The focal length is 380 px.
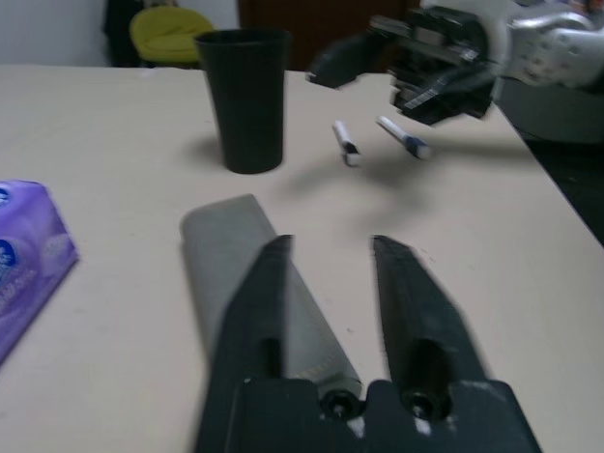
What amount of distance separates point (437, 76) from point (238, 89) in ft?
0.543

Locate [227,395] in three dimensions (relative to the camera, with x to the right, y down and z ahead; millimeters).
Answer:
(-13, 30, 66)

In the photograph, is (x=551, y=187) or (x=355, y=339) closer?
(x=355, y=339)

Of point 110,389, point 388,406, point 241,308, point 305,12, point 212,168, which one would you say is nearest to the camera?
point 388,406

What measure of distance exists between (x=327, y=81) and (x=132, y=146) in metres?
0.274

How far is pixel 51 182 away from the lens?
366 millimetres

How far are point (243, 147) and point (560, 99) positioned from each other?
6.970 ft

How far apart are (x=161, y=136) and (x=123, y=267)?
240 millimetres

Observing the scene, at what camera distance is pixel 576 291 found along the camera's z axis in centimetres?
22.8

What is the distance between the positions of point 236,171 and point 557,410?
300mm

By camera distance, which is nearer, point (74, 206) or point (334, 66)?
point (334, 66)

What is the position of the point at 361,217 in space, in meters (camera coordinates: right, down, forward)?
(0.047, -0.007, 0.302)

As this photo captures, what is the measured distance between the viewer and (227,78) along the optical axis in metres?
0.311

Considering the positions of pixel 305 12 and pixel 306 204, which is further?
pixel 305 12

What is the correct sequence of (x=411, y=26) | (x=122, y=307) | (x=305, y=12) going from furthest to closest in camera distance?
(x=305, y=12)
(x=411, y=26)
(x=122, y=307)

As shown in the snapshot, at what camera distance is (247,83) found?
31.3 cm

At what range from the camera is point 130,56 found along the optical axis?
1.897 metres

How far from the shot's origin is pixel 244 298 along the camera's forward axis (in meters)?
0.092

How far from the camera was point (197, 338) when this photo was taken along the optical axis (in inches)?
8.23

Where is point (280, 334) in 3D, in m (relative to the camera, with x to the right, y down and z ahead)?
(-0.004, 0.023, 0.081)

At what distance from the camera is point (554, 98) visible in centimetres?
189.1

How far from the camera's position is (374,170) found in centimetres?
36.8

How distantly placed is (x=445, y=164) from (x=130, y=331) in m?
0.310
